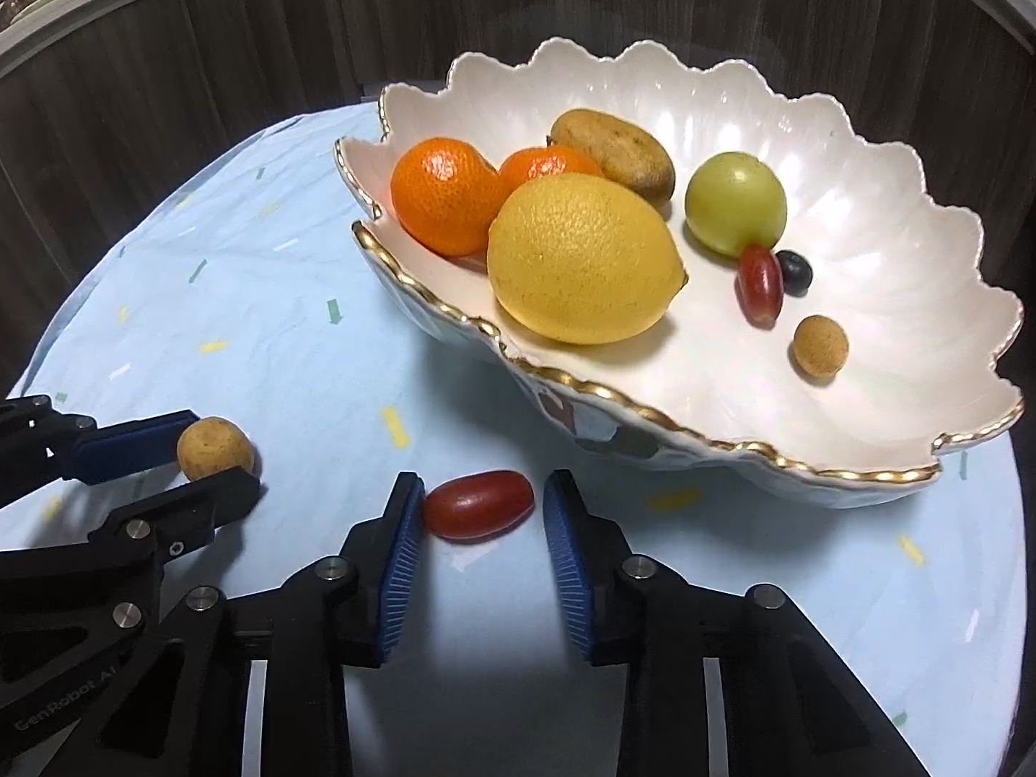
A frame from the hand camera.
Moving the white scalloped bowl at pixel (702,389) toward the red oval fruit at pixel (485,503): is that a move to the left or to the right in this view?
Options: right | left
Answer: left
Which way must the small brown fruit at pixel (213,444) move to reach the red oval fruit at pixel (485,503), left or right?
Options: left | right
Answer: right
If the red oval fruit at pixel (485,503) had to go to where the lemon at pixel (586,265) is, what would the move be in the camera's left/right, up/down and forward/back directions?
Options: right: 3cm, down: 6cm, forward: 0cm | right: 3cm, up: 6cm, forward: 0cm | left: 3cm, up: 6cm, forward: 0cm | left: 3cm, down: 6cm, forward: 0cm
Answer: right: 3cm, up: 6cm, forward: 0cm
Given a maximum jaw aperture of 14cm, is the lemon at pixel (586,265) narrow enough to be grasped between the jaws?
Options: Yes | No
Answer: Yes
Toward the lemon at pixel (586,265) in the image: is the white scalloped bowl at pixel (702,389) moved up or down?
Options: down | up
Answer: up
